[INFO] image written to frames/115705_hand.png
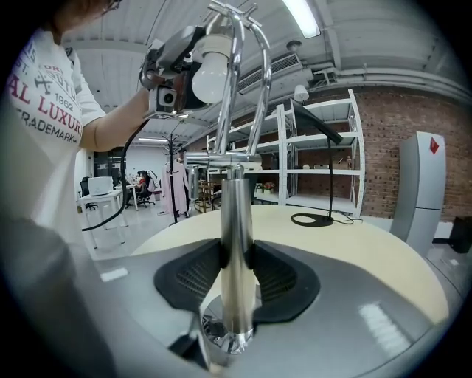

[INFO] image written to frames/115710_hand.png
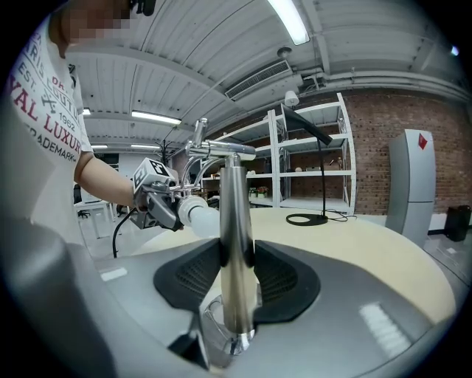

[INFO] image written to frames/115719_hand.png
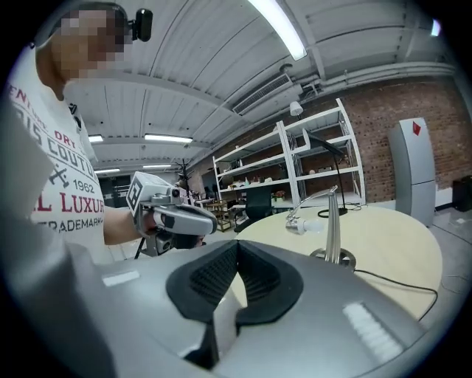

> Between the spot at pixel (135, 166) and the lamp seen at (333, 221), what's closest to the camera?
The lamp seen at (333, 221).
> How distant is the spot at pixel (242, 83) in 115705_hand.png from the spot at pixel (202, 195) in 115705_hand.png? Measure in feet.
8.6ft.
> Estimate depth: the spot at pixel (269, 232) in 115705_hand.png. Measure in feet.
1.4ft.
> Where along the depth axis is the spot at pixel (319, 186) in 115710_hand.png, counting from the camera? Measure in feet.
5.1ft.
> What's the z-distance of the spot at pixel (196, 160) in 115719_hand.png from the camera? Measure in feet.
15.4ft.
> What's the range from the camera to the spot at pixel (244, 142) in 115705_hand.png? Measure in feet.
8.4ft.
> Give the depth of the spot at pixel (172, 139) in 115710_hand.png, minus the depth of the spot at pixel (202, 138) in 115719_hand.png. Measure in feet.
2.5ft.
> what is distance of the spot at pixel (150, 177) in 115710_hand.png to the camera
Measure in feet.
0.7ft.
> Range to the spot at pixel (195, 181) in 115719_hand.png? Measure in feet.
16.4ft.
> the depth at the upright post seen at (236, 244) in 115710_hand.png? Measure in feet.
0.3ft.
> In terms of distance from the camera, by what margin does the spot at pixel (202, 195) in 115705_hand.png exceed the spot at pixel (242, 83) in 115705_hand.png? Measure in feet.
4.2ft.
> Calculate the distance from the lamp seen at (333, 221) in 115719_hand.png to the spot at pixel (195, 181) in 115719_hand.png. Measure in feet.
17.3ft.
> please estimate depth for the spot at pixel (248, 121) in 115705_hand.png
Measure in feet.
8.1ft.
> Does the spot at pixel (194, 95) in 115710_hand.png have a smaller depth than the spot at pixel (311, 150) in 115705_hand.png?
No.
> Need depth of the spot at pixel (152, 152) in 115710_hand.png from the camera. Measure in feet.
15.1ft.
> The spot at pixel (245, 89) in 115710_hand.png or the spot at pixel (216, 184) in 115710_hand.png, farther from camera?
The spot at pixel (216, 184) in 115710_hand.png.
